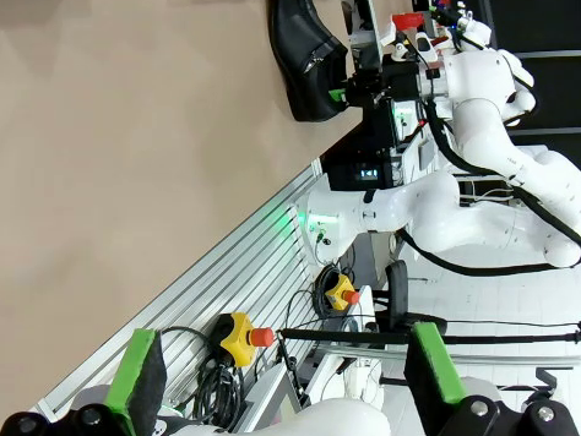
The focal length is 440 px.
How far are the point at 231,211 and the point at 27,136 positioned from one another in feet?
1.12

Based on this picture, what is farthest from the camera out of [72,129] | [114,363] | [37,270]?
[114,363]

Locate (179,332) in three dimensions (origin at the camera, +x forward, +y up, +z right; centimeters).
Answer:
(73.4, -19.8, -19.1)

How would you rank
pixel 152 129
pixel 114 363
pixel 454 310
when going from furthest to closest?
pixel 454 310 → pixel 114 363 → pixel 152 129

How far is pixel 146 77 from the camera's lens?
0.50m

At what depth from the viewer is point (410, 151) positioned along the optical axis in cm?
248.1

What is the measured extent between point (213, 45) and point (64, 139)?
308 mm

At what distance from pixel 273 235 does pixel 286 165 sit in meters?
0.26

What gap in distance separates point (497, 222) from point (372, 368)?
26.89 inches

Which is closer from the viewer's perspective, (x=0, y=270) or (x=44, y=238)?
(x=0, y=270)

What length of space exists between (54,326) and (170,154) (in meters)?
0.26

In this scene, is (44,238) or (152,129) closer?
(44,238)

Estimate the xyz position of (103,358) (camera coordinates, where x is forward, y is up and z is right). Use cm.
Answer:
(58.3, -20.4, -27.0)

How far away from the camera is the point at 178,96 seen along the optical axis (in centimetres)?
55.3

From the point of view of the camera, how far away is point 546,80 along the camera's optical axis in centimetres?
402.3

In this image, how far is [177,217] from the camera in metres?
0.55

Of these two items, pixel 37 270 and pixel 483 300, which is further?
pixel 483 300

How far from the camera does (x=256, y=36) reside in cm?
73.4

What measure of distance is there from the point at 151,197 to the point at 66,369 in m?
0.22

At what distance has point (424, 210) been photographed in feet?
3.40

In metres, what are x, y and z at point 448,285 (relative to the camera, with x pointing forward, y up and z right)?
(3.999, -0.645, 1.490)

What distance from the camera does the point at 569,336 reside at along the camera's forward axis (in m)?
0.69

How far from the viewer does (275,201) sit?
3.436 ft
